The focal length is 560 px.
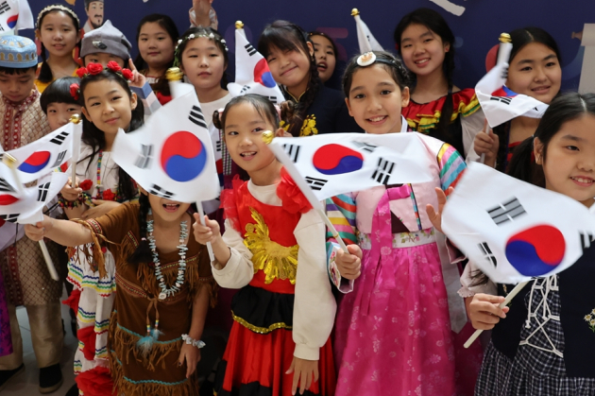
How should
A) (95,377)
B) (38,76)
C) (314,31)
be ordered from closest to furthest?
(95,377) → (314,31) → (38,76)

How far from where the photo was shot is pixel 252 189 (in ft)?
6.61

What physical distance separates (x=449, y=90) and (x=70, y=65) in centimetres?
243

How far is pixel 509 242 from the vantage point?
1.33 metres

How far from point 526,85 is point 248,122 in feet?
3.62

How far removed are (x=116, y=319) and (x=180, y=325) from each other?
0.94ft

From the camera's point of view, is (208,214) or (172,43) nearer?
(208,214)

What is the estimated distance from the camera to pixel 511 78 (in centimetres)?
220

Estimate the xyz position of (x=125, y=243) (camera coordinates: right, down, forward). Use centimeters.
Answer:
(-68, 18, 219)

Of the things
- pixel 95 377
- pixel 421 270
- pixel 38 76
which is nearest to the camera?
pixel 421 270

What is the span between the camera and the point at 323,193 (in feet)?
4.95

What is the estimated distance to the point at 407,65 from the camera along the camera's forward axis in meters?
2.48

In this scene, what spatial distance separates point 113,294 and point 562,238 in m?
1.83

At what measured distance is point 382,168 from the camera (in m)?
1.56

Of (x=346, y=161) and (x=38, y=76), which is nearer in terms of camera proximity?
(x=346, y=161)

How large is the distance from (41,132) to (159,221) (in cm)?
116

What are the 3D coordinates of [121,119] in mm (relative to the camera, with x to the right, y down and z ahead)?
(-764, -340, 2419)

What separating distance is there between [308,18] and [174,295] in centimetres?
170

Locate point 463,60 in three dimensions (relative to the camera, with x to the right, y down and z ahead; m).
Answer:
(0.78, -0.65, 2.63)

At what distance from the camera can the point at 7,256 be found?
2838 mm

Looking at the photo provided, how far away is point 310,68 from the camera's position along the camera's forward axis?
2.60 m

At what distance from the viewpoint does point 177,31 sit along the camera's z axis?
3.30 metres

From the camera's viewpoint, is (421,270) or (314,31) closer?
(421,270)
